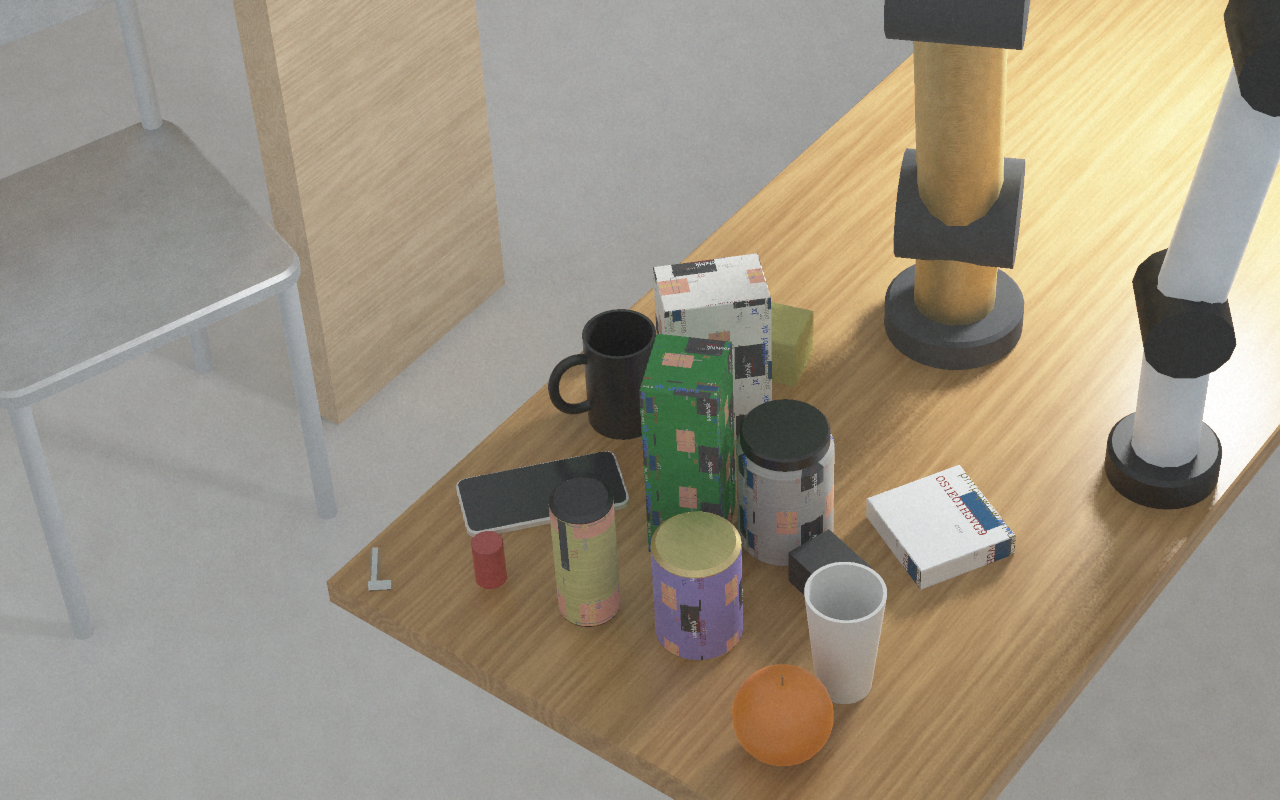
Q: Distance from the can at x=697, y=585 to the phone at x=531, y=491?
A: about 0.26 metres
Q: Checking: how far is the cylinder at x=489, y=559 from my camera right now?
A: about 2.15 metres
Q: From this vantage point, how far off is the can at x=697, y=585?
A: about 2.03 metres
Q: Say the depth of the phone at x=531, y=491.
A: about 2.24 metres
